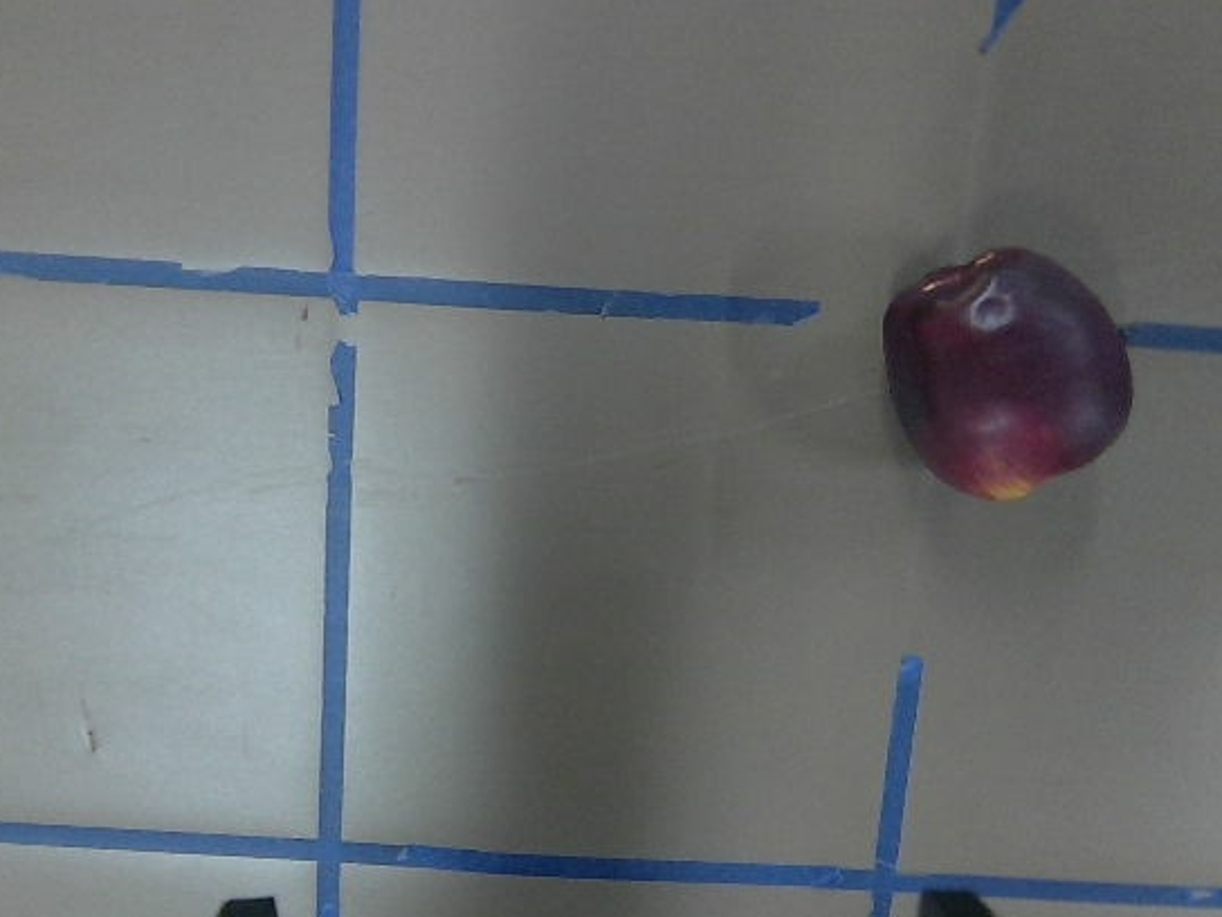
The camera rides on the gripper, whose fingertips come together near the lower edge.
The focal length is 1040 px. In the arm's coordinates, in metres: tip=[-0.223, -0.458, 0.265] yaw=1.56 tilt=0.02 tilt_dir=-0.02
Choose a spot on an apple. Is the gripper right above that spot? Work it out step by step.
Apple: pixel (1007, 362)
Where the gripper would land: (546, 590)
Offset right in the picture ≈ 0.155 m
Offset up in the picture ≈ 0.087 m
Picture right, in the arm's axes = (cos(yaw), sin(yaw)) = (cos(1.56), sin(1.56)) = (0.011, 1.000)
Picture up, in the arm's axes = (-sin(yaw), cos(yaw)) = (-1.000, 0.011)
Move = offset right · picture right + offset up · picture up = 0.155 · (0.011, 1.000) + 0.087 · (-1.000, 0.011) = (-0.085, 0.156) m
Target = tip + move = (-0.223, -0.458) + (-0.085, 0.156) = (-0.308, -0.302) m
Distance to move = √((-0.085)² + 0.156²) = 0.178 m
Lined up (within 0.02 m)? 0.178 ≥ 0.02, so no
